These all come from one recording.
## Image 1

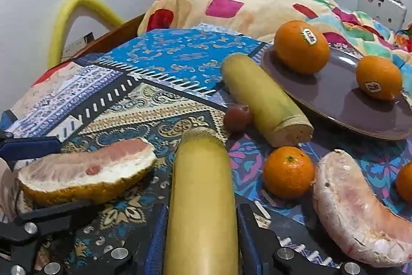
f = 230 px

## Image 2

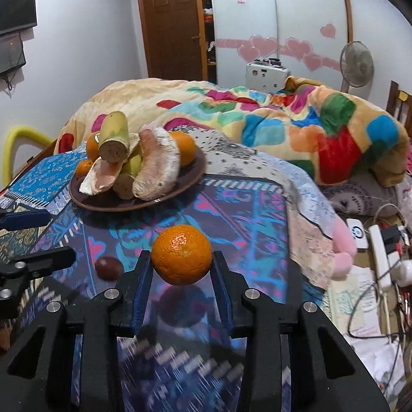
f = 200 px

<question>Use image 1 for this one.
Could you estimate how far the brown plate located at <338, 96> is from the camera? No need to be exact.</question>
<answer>In camera coordinates, the brown plate located at <338, 96> has a depth of 8 in.</answer>
